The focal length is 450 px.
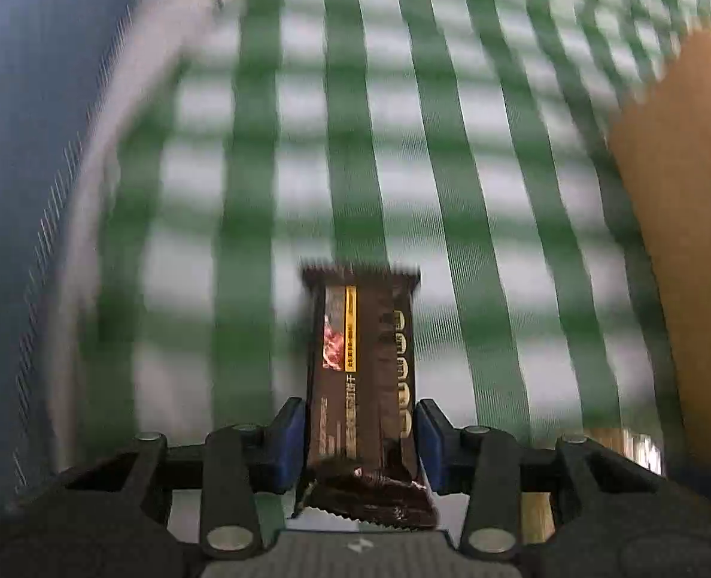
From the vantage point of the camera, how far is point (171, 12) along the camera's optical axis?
210 mm

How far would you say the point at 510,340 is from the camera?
0.701ft

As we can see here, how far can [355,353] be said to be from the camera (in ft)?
0.485

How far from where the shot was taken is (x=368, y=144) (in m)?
0.245

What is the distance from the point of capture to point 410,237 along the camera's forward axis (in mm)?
228

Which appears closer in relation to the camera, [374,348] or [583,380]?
[374,348]

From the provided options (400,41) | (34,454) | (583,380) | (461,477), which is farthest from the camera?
(400,41)

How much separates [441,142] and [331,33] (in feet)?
0.363

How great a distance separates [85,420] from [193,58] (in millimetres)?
221

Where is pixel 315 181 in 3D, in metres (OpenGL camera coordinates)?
(-0.021, 0.057, -0.230)

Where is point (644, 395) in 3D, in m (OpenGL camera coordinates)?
(0.168, -0.061, -0.214)

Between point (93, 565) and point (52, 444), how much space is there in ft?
0.461

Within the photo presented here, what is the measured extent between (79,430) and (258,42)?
24.7cm

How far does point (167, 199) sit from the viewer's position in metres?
0.203

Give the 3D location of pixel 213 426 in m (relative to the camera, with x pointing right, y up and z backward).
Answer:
(-0.058, -0.055, -0.169)

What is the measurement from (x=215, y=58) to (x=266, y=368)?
19.7cm

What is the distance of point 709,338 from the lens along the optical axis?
0.648ft

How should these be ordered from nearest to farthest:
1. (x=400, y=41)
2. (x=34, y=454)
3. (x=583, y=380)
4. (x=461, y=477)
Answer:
(x=461, y=477) < (x=34, y=454) < (x=583, y=380) < (x=400, y=41)

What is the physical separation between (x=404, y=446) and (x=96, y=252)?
0.158 m

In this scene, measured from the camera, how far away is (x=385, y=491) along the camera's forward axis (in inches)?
4.72

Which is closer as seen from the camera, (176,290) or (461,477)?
(461,477)

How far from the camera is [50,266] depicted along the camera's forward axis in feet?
0.581

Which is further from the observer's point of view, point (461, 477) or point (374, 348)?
point (374, 348)
